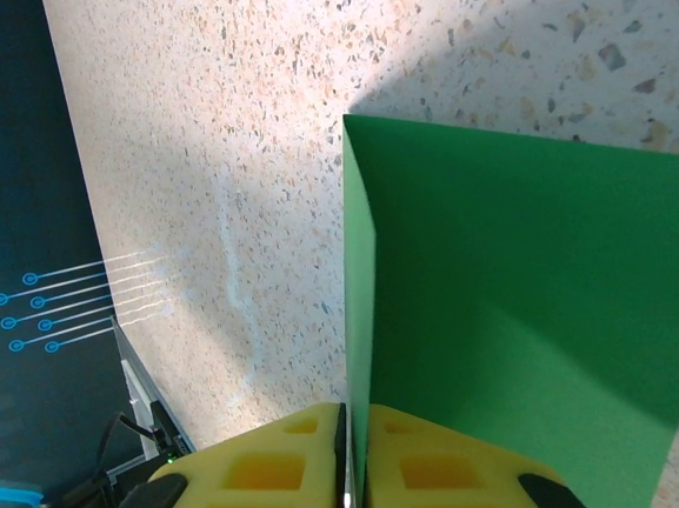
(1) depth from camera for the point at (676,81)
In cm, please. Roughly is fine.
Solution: Estimated at 7 centimetres.
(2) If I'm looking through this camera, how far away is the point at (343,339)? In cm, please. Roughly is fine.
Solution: That's 17 centimetres.
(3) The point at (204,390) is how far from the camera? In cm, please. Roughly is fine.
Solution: 36 centimetres, roughly.
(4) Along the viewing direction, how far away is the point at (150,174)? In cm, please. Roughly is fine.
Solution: That's 33 centimetres.
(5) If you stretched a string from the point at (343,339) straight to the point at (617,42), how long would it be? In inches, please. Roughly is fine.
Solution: It's about 5 inches.
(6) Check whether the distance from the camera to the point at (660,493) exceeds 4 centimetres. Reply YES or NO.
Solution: YES
